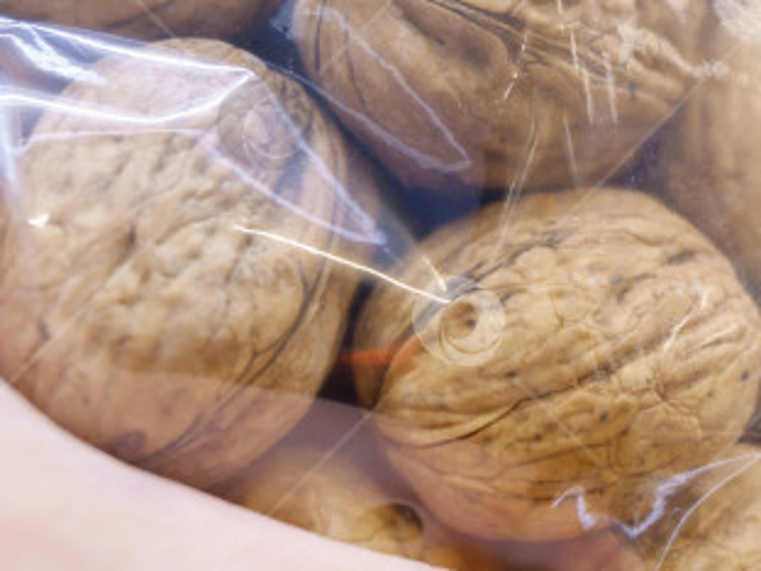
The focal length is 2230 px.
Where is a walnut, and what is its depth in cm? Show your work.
Pixel: (176, 257)
Opposite edges: (132, 462), (220, 47)
Size in the image = sqrt((220 - 132)^2 + (462 - 47)^2) = 424 px
True size: about 3.6 cm
Distance = focal length * true size / size in the image = 2230 * 3.6 / 424 = 18.9 cm
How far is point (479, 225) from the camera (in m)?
0.200
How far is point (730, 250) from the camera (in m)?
0.210
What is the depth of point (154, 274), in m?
0.187
